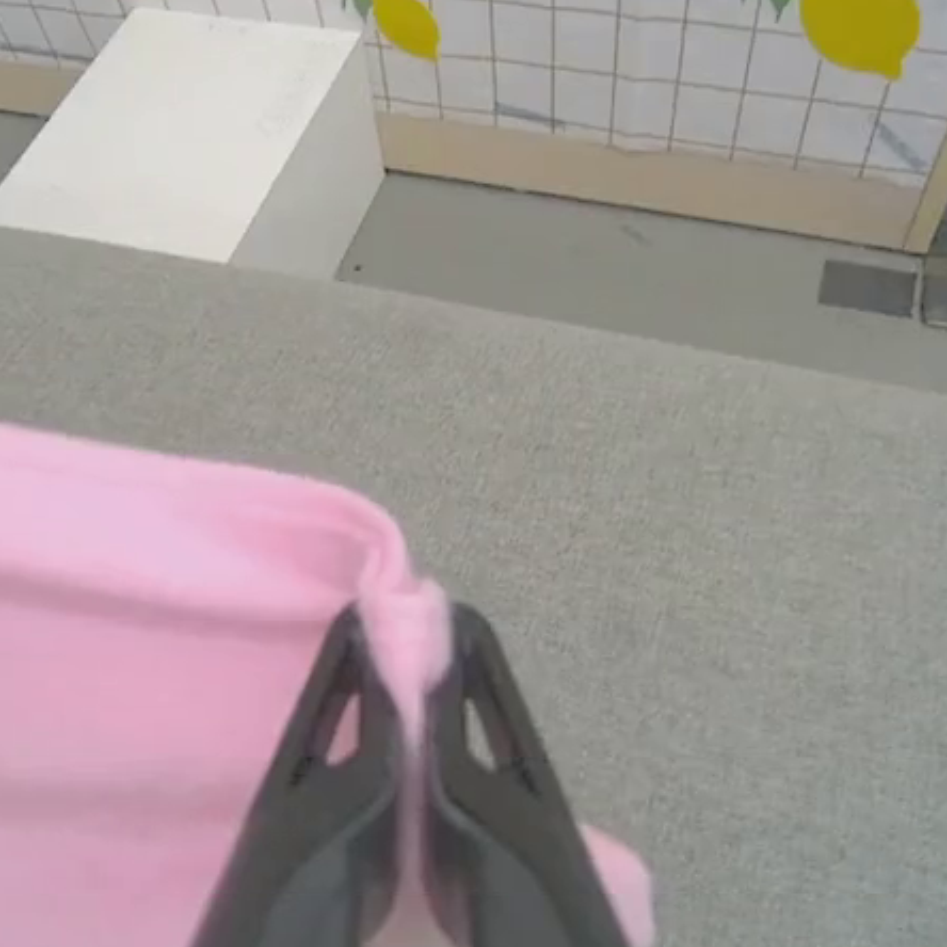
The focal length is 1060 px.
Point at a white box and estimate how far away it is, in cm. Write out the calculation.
Position in the image: (195, 129)
Edges: (57, 108), (381, 162)
Apparent size = sqrt((381 - 57)^2 + (162 - 108)^2) = 328 px
Actual size: about 27.4 cm
Distance from the camera = focal length * actual size / apparent size = 1060 * 27.4 / 328 = 88.5 cm
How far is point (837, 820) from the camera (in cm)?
27.7
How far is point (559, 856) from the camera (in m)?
0.079
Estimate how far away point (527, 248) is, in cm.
90.4
